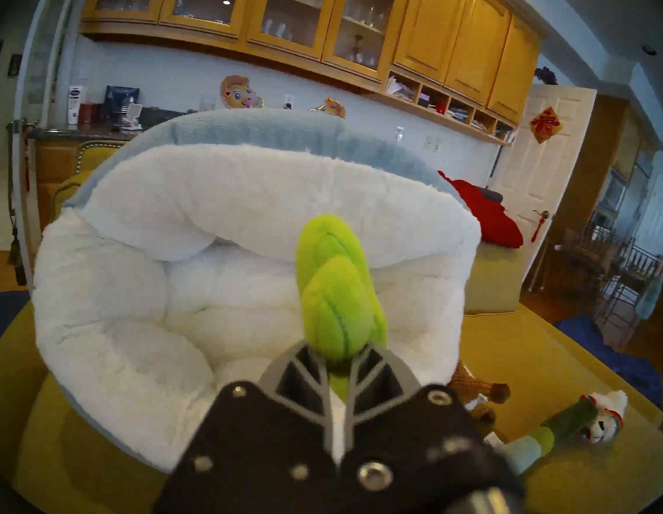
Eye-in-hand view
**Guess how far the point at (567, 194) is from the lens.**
291.9 cm

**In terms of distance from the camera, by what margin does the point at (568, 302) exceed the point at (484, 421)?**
252.3 cm

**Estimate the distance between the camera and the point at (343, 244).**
12.0 cm

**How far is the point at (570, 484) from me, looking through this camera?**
30.4 cm

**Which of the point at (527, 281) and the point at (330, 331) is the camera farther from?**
the point at (527, 281)

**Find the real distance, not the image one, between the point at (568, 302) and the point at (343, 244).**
396.4 cm

